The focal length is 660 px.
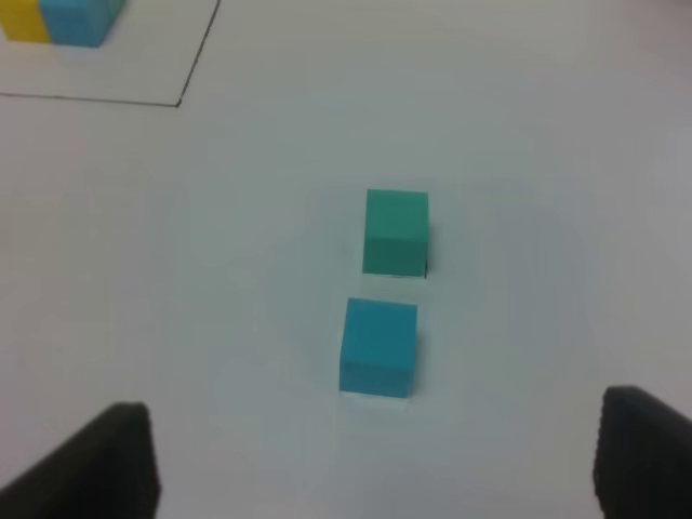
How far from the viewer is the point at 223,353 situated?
0.393m

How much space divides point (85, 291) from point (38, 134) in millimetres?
159

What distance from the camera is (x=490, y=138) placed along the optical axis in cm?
52.0

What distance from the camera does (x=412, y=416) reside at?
1.223 ft

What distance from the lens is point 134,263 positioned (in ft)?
1.415

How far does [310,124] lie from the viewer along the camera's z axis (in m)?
0.523

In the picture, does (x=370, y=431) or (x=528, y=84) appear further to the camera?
(x=528, y=84)

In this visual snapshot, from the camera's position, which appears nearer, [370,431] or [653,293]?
[370,431]

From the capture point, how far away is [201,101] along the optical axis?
1.756 feet

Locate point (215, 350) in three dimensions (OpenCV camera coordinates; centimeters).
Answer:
(-7.9, 5.4, 39.4)

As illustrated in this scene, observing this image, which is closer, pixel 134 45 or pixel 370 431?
pixel 370 431

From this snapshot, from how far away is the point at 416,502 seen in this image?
34.4cm

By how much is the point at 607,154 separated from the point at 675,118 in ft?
0.264

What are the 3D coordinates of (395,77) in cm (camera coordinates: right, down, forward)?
(4.0, -15.6, 56.4)

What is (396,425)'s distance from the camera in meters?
0.369

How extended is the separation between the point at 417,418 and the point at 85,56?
0.417 meters

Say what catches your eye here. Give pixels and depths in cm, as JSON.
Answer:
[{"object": "small plain blue cube", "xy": [377, 347], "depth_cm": 35.8}, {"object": "small plain teal-green cube", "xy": [395, 229], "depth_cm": 41.0}]

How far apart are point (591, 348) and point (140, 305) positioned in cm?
27.9
